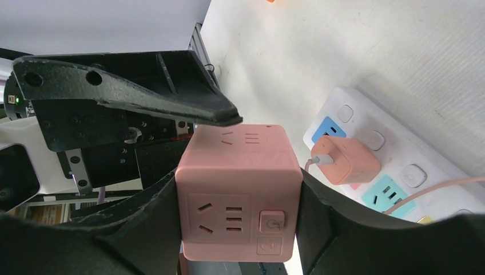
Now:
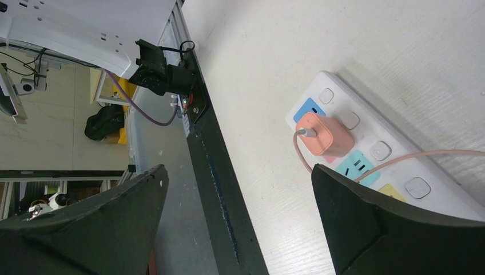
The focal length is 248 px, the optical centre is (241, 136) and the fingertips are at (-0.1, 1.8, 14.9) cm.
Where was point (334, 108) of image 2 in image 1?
[355, 127]
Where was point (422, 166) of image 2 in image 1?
[469, 194]
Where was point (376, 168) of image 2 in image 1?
[411, 197]
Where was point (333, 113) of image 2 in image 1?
[353, 133]
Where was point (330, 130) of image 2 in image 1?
[349, 155]
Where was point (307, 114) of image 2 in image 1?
[323, 138]
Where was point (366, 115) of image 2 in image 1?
[393, 133]
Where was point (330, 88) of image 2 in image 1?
[349, 105]
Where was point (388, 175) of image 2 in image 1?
[425, 206]
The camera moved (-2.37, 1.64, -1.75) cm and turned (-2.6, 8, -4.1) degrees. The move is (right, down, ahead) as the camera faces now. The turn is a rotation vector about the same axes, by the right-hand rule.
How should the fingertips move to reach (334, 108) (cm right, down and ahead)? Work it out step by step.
Same point in image 1: (355, 127)
Lens distortion: small
With the camera's turn undone = (355, 127) rotated by (2.6, -8, 4.1) degrees = (316, 123)
Disparity in x = 316 − 334 = -18 px
Pixels from centre = 316 − 241 = 75 px
Depth = (focal length × move right − pixels from centre × move ahead) / disparity = (248 × (-2.37) − 75 × (-1.75)) / (-18) = (-587.76 − (-131.25)) / (-18) = -456.51 / (-18) = 25.4 cm
Right of the camera = (x − centre x) × depth / focal length = (334 − 241) × 25.4 / 248 = 9.5 cm
Down from the camera = (y − centre y) × depth / focal length = (108 − 136) × 25.4 / 248 = -2.9 cm
From the fingertips = (right, down, depth) − fingertips = (9.5, -2.9, 25.4) − (-0.1, 1.8, 14.9) = (9.6, -4.7, 10.5) cm
Between the fingers? no
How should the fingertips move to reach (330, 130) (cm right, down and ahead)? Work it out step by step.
Same point in image 1: (349, 155)
Lens distortion: small
With the camera's turn undone = (349, 155) rotated by (2.6, -8, 4.1) degrees = (309, 149)
Disparity in x = 309 − 330 = -21 px
Pixels from centre = 309 − 241 = 68 px
Depth = (focal length × move right − pixels from centre × move ahead) / disparity = (248 × (-2.37) − 68 × (-1.75)) / (-21) = (-587.76 − (-119)) / (-21) = -468.76 / (-21) = 22.3 cm
Right of the camera = (x − centre x) × depth / focal length = (330 − 241) × 22.3 / 248 = 8.0 cm
Down from the camera = (y − centre y) × depth / focal length = (130 − 136) × 22.3 / 248 = -0.5 cm
From the fingertips = (right, down, depth) − fingertips = (8.0, -0.5, 22.3) − (-0.1, 1.8, 14.9) = (8.1, -2.3, 7.4) cm
Between the fingers? no
